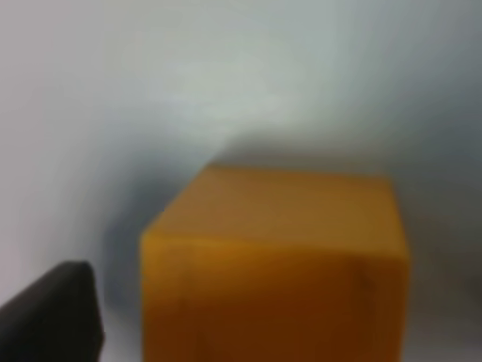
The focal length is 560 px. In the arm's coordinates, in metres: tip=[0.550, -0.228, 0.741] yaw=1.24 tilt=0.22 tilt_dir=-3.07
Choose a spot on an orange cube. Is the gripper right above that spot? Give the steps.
Orange cube: pixel (276, 259)
Going straight down, the gripper lands at: (304, 285)
Error right in the picture ~ -0.003 m
Error up in the picture ~ 0.018 m
Picture right, in the arm's axes = (cos(yaw), sin(yaw)) = (cos(1.24), sin(1.24)) = (0.325, 0.946)
Picture up, in the arm's axes = (-sin(yaw), cos(yaw)) = (-0.946, 0.325)
Move = error right * picture right + error up * picture up = -0.003 * (0.325, 0.946) + 0.018 * (-0.946, 0.325) = (-0.018, 0.003) m
Target = tip + move = (0.550, -0.228) + (-0.018, 0.003) = (0.532, -0.225) m
Distance to move = sqrt((-0.018)**2 + 0.003**2) = 0.018 m
Lined up (within 0.02 m)? 0.018 < 0.02, so yes
